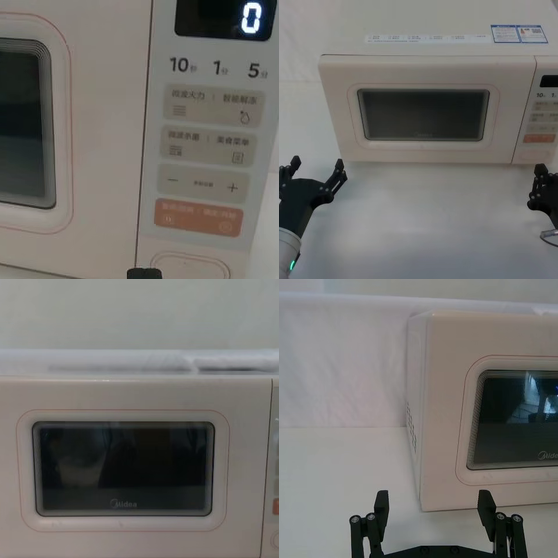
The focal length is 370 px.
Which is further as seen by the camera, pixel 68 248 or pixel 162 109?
pixel 68 248

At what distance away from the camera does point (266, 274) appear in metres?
0.327

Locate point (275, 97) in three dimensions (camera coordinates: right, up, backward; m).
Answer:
(0.076, 0.023, -0.209)

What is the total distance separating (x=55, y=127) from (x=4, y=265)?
0.498 ft

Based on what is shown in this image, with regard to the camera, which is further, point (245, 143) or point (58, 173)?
point (58, 173)

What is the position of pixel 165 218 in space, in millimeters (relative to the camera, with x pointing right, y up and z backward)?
(18, -54, -249)

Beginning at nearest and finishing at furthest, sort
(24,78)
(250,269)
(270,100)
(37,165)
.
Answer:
(270,100) < (24,78) < (37,165) < (250,269)

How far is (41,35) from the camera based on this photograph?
0.222 meters

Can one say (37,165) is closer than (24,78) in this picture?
No

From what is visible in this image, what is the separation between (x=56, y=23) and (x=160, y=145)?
0.096m

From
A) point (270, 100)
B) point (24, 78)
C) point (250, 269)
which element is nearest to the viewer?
point (270, 100)

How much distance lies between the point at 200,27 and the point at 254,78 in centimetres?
4.1

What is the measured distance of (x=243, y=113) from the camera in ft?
0.707

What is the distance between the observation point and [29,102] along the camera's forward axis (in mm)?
242

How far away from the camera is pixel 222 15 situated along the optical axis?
199mm

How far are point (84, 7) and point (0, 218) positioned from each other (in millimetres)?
172

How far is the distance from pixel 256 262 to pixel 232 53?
0.219 m

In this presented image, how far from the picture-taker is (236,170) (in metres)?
0.228

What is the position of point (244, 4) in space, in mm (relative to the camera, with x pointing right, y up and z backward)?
(55, 70, -195)

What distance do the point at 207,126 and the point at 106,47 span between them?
2.98 inches

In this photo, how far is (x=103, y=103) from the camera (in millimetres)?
230

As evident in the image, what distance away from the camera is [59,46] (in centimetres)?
22.2

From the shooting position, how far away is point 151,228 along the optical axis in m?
0.254
